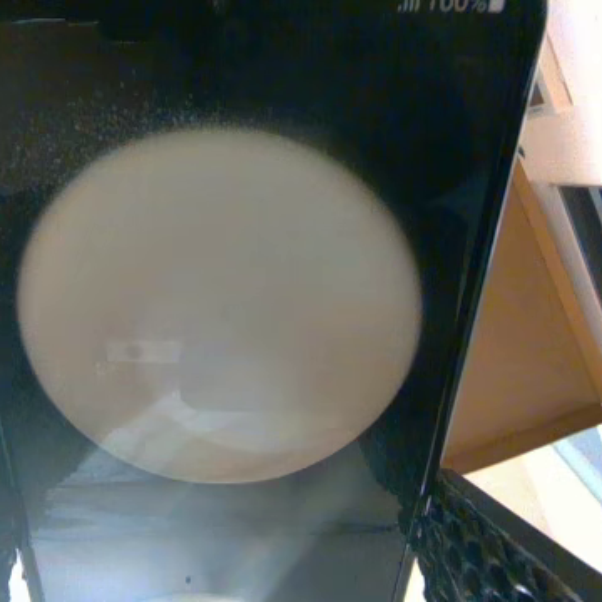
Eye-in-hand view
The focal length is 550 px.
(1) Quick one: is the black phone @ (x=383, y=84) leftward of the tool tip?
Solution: nope
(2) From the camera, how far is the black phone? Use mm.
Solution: 66 mm
